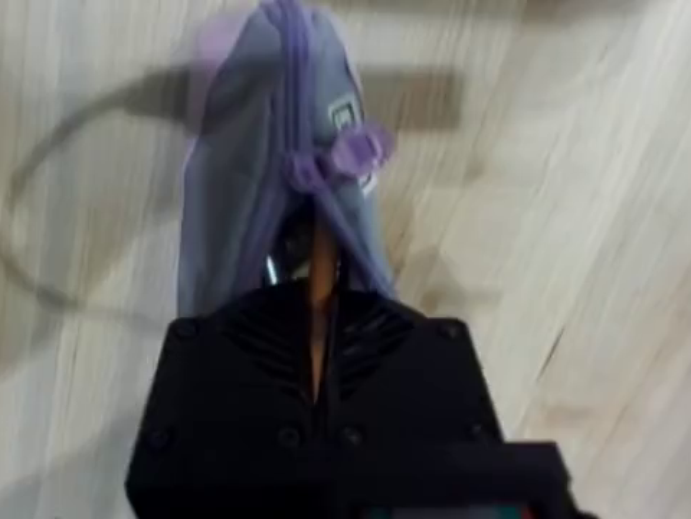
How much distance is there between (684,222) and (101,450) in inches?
14.50

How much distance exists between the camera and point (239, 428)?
11.2cm

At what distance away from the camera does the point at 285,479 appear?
0.096 m

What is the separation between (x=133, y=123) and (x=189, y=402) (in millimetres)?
181

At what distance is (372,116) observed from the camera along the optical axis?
0.268m

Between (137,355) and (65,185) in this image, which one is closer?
(65,185)

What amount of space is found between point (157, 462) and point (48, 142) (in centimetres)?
21.1

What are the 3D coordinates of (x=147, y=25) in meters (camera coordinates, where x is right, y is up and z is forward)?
(-0.093, 0.110, 0.241)

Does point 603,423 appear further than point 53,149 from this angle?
Yes

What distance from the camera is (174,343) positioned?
0.142 meters

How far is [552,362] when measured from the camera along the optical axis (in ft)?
1.089

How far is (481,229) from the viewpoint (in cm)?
29.6

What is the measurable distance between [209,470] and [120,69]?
213 mm

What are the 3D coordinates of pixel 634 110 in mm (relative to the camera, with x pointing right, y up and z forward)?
(151, 78, 284)

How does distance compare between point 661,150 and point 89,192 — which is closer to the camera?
point 89,192

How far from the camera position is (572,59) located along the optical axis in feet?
0.888

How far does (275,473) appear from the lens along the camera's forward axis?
3.84 inches
